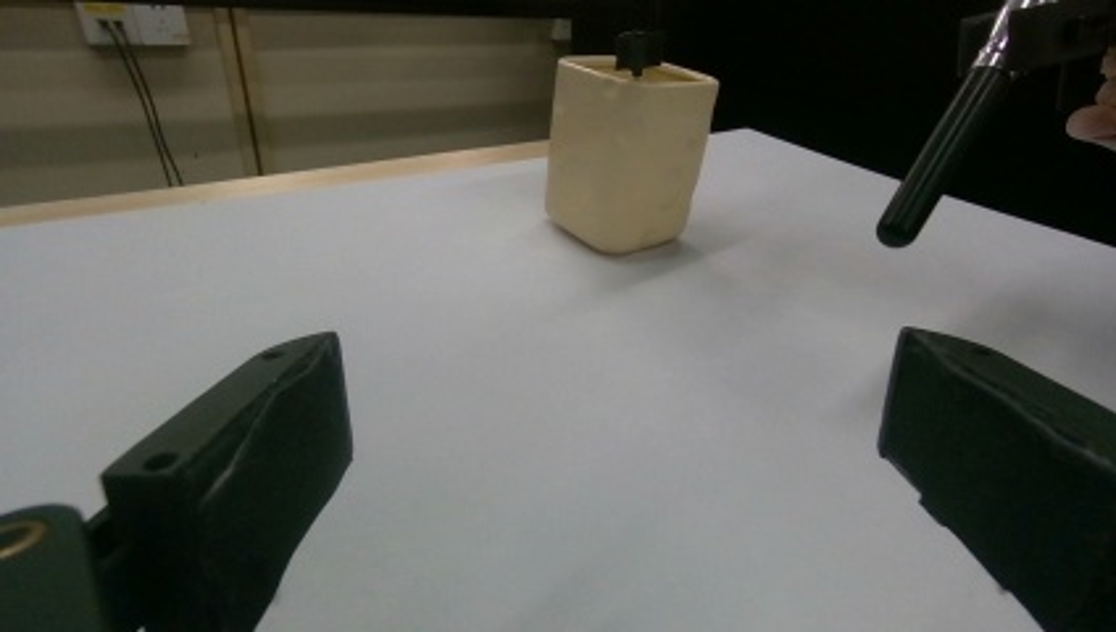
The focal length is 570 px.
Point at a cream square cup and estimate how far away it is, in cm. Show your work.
Location: (630, 125)
Edge pixels: (614, 254), (637, 79)
Size in the image = √((637 − 614)² + (254 − 79)²) = 177 px
True size ≈ 10.5 cm
Distance = focal length × true size / size in the image = 570 × 10.5 / 177 = 33.8 cm
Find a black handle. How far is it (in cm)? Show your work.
Location: (983, 93)
Edge pixels: (890, 243), (995, 70)
Size in the image = √((995 − 890)² + (243 − 70)²) = 202 px
True size ≈ 7.9 cm
Distance = focal length × true size / size in the image = 570 × 7.9 / 202 = 22.3 cm
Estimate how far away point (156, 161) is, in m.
1.230
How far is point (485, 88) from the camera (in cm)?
170.0
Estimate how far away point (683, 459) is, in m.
0.229
